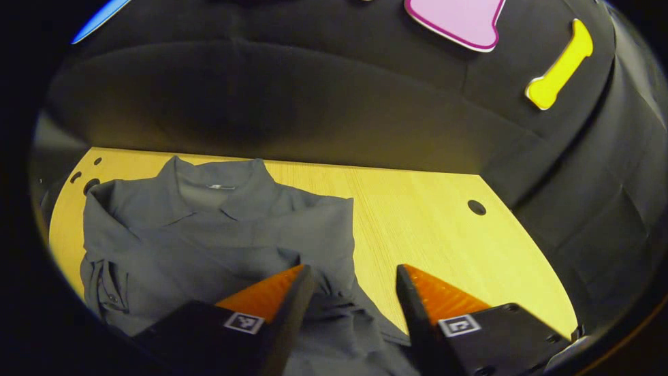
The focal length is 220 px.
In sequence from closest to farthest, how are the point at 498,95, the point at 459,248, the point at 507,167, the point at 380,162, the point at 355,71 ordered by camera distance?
the point at 355,71, the point at 498,95, the point at 459,248, the point at 380,162, the point at 507,167

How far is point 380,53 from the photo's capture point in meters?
0.204

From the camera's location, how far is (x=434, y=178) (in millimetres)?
489

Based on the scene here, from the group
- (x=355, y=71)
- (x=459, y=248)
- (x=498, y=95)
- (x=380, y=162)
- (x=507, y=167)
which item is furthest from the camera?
(x=507, y=167)

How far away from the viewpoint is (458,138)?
370mm

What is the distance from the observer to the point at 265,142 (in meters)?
0.339

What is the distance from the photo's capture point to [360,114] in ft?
0.970

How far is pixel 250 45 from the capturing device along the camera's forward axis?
177 millimetres

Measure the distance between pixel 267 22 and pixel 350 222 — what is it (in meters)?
0.314

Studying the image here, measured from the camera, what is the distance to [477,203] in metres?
0.447

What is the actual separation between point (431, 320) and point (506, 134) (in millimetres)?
495

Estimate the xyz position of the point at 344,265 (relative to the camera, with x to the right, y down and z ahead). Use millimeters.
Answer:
(11, 115, 267)

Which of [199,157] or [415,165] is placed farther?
[415,165]

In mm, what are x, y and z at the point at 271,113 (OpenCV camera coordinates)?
(-90, -116, 279)

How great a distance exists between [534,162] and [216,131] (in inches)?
32.82

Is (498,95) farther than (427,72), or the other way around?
(498,95)

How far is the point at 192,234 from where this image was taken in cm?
24.9

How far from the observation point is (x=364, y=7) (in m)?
0.147

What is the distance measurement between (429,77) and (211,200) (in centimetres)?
37.3

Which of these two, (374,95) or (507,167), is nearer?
(374,95)

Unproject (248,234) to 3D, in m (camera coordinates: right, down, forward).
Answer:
(-0.115, 0.072, 0.271)

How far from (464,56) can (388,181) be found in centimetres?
30.9

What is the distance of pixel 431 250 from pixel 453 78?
307 mm
